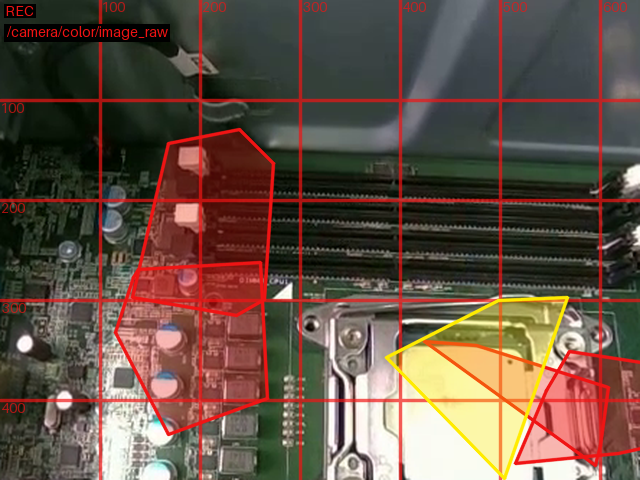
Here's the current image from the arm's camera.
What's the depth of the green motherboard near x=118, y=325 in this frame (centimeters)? 17.9 cm.
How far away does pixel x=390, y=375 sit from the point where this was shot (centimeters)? 17.5 cm.
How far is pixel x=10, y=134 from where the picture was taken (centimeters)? 15.7 cm.
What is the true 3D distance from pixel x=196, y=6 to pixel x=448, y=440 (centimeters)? 14.0 cm.
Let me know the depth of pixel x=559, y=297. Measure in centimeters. 19.6 cm.
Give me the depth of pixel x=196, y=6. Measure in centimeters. 15.0 cm.
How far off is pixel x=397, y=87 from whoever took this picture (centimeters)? 18.2 cm.
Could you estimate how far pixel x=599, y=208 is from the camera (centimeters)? 20.5 cm.
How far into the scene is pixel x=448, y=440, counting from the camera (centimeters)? 16.9 cm.
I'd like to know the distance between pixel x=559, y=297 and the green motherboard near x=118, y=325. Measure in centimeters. 14.6 cm.
